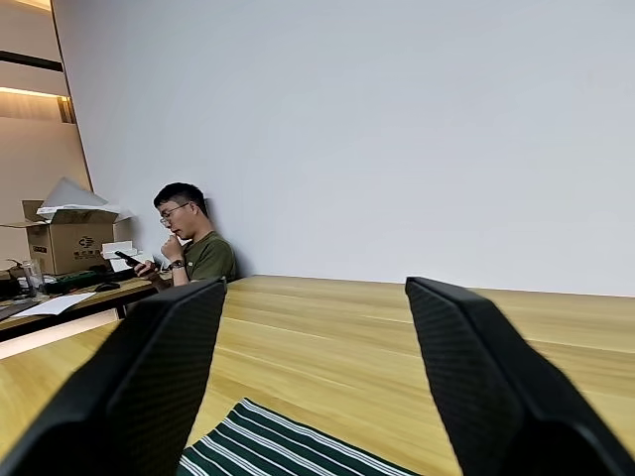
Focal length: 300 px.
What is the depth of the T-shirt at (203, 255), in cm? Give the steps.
True span ~ 20.2 cm
Edges: (185, 255), (233, 255)
Apparent span = 233 - 185 = 48 px
Depth = focal length * true span / apparent span = 300 * 20.2 / 48 = 126.2 cm
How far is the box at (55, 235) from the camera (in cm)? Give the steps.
True span ~ 30.6 cm
Edges: (50, 273), (60, 209)
Apparent span = sqrt((60 - 50)**2 + (273 - 209)**2) = 65 px
Depth = focal length * true span / apparent span = 300 * 30.6 / 65 = 141.2 cm
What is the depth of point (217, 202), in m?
1.263
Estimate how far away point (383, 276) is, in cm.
89.3
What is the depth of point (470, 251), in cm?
73.4
